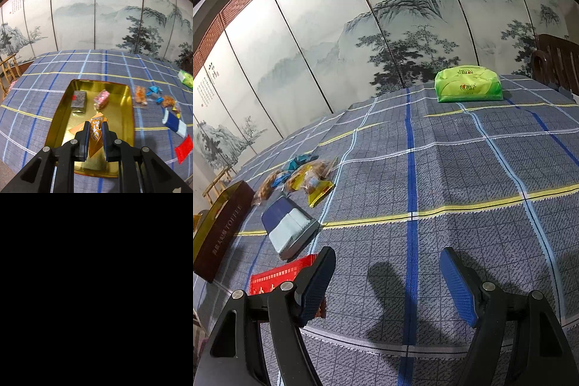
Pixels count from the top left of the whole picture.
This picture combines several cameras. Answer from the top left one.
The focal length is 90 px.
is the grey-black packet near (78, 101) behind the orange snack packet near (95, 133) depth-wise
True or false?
True
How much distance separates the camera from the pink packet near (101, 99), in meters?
0.242 m
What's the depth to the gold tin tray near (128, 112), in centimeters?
22.5 cm
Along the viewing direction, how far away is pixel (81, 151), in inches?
2.6 in
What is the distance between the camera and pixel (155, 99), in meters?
0.285 m
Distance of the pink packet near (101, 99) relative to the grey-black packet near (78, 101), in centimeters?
6.2 cm
